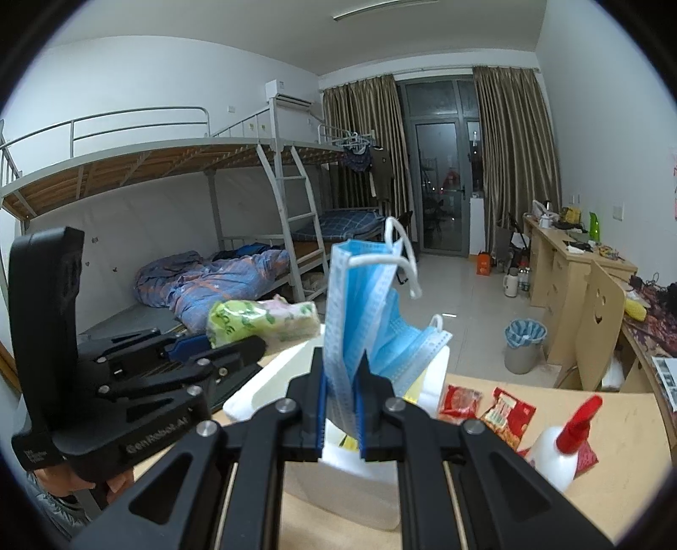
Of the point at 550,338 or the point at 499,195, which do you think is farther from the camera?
the point at 499,195

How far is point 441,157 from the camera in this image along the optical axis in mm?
3014

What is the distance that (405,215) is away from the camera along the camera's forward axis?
8.088ft

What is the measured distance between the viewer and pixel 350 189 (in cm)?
370.5

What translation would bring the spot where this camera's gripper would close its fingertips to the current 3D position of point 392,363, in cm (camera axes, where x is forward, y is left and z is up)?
(1.1, -2.9, -0.6)

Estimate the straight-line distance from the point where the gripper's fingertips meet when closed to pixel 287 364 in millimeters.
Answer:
155

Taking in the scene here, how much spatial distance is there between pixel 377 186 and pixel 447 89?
1819 millimetres

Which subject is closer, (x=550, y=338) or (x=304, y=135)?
(x=550, y=338)

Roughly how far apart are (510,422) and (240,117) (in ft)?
10.545

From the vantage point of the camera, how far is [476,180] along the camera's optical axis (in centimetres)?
288.0

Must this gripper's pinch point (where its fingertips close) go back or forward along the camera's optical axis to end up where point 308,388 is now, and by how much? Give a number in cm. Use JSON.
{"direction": "back", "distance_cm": 4.0}

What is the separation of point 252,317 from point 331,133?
401.8 centimetres

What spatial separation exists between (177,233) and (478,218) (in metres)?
3.488

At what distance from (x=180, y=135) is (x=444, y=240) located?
3.501 meters

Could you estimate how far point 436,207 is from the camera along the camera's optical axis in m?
3.327

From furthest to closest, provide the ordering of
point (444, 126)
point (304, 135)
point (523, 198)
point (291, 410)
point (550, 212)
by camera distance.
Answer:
point (304, 135)
point (444, 126)
point (523, 198)
point (550, 212)
point (291, 410)

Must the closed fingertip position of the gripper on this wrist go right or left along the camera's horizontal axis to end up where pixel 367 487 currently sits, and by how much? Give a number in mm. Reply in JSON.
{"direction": "right", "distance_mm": 19}

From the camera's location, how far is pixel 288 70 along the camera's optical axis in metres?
2.657

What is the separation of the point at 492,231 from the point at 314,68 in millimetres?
3498

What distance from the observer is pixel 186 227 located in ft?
6.767

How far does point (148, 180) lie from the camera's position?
1604 mm

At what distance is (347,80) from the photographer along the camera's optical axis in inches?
118.45

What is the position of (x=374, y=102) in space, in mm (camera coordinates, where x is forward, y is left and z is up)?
(2920, -495, 2581)

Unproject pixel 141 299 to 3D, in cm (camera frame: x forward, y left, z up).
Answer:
(155.3, 150.1, -8.6)

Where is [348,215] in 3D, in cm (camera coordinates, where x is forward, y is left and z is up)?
(336.7, -13.0, 96.9)

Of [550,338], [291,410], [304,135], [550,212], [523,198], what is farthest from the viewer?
[304,135]
